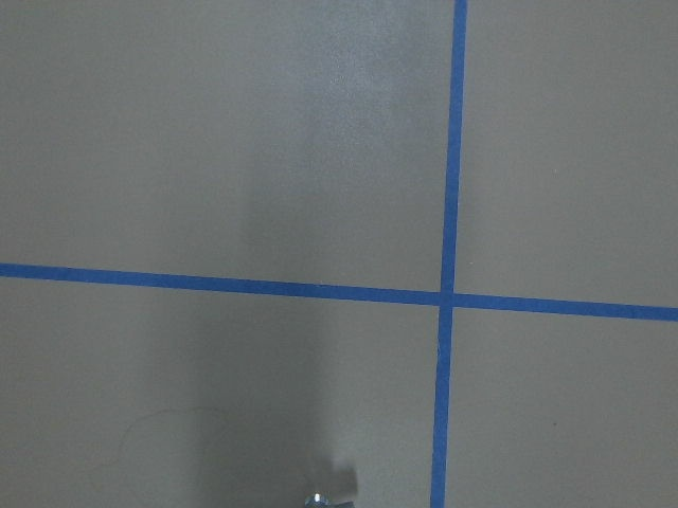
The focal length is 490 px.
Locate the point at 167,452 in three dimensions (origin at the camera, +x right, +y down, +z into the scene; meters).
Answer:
(-0.123, 0.144, 0.351)

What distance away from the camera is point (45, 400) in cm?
35.4

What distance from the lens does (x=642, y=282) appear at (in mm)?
364

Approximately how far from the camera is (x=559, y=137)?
0.374m

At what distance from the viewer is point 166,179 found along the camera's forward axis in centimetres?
37.1

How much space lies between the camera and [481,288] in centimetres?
36.3

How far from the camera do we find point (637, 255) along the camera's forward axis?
36.5 centimetres

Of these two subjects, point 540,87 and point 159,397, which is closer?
point 159,397

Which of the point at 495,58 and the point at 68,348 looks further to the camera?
the point at 495,58

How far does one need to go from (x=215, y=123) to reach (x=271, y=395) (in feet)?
0.686

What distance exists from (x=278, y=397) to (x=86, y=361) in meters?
0.143

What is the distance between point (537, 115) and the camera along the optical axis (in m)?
0.376

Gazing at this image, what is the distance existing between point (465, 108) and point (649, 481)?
0.999 feet

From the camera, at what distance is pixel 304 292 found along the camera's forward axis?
1.190 feet

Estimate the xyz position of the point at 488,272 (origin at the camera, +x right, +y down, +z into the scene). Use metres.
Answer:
(0.112, 0.015, 0.364)

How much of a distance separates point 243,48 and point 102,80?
112 mm

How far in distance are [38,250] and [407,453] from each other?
311 millimetres

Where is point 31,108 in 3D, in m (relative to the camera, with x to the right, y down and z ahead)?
(-0.238, -0.111, 0.376)

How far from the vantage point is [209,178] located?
1.216 ft

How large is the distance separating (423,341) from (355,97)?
192mm
